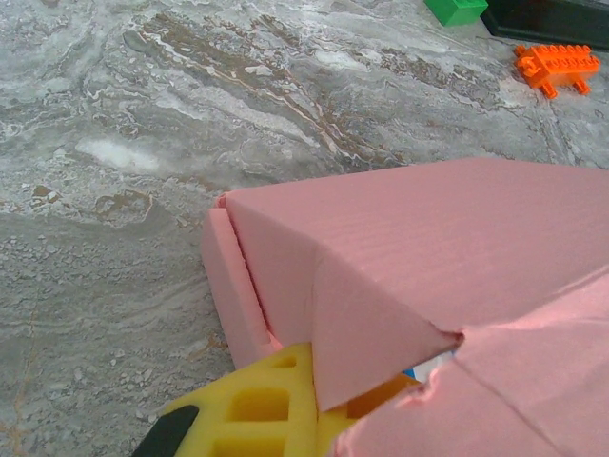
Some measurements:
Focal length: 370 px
Putting the orange plastic toy seen at [546, 67] and the small green block seen at [444, 13] in a lunchbox without changing their sideways order in the image, on which side does the orange plastic toy seen at [546, 67] end up: left or right?
[a] right
[b] left
a
Spin the picture a full turn in its own plane. Which side of the orange plastic toy seen at [546, 67] is the small green block seen at [444, 13] on then, left or right?
[a] right
[b] left
b
